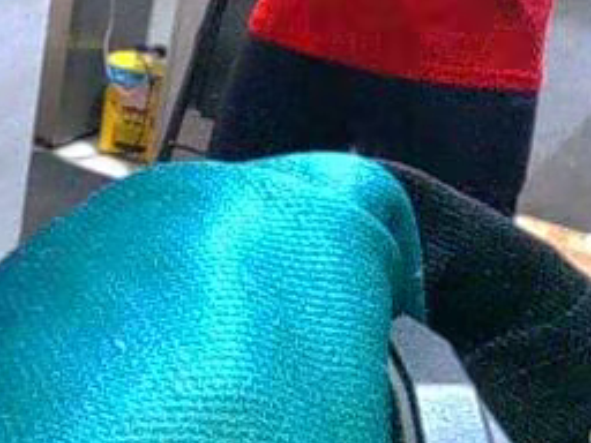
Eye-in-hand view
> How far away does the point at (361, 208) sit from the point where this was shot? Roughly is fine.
approx. 4 inches
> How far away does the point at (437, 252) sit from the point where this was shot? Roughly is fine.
approx. 5 inches
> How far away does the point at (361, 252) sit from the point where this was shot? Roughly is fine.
approx. 4 inches
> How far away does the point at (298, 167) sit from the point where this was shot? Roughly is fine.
approx. 4 inches
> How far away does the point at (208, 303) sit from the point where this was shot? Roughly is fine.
approx. 3 inches
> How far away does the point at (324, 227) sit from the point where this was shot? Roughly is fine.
approx. 4 inches
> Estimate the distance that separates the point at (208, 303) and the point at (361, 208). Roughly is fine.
approx. 1 inch
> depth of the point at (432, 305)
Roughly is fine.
approx. 5 inches
